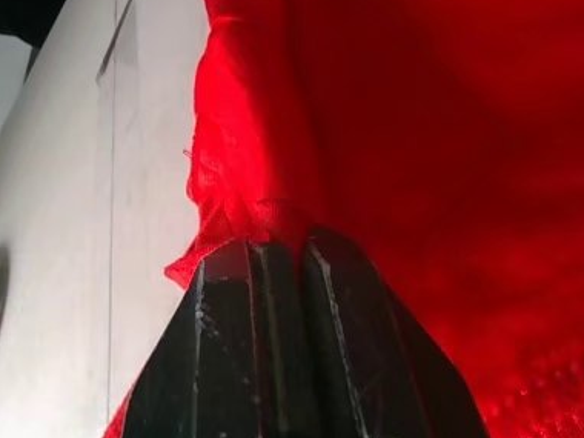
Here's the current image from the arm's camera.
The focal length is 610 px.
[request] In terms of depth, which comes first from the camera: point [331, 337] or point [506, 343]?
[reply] point [331, 337]
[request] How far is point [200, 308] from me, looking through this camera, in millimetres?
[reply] 68 mm
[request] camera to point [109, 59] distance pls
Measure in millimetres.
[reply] 443 mm
